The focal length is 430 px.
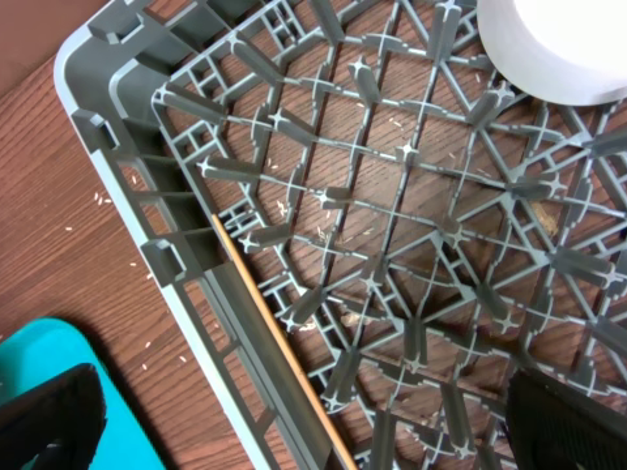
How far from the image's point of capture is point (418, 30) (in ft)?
0.963

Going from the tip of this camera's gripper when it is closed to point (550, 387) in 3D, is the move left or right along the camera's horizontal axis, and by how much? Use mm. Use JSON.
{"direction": "right", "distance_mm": 48}

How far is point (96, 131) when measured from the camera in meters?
0.264

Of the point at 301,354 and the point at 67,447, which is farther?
the point at 301,354

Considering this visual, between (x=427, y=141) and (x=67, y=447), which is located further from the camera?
(x=427, y=141)

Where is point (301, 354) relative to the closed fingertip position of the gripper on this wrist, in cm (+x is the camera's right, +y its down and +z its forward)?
(-0.8, 6.2, 24.6)

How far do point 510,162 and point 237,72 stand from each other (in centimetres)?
21.3

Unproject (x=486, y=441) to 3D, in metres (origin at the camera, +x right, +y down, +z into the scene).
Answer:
(0.128, 0.153, 0.315)

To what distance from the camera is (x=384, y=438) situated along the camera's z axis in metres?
0.279

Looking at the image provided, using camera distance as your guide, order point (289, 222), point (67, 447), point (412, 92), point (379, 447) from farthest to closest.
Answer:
point (289, 222) > point (412, 92) > point (379, 447) > point (67, 447)

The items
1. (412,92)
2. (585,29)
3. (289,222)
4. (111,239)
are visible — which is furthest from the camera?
(111,239)

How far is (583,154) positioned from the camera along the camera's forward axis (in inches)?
10.78

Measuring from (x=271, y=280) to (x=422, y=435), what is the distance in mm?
163

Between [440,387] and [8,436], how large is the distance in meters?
0.290

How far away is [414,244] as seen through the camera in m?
0.310

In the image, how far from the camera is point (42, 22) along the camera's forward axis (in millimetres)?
339

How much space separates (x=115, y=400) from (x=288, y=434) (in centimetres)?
19.0

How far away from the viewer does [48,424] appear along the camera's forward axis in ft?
0.245

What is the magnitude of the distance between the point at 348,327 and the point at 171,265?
14.2 centimetres

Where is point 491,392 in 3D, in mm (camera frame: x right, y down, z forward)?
(130, 115, 312)

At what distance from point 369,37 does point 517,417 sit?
274 mm

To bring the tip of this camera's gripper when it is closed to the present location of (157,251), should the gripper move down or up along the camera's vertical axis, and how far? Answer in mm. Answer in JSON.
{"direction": "up", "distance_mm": 24}

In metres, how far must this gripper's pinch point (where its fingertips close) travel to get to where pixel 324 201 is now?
0.212

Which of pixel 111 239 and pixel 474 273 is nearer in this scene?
pixel 474 273

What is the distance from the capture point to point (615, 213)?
0.902 feet

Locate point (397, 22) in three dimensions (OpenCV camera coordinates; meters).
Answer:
(0.060, -0.151, 0.300)

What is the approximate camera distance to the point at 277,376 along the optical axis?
303 millimetres
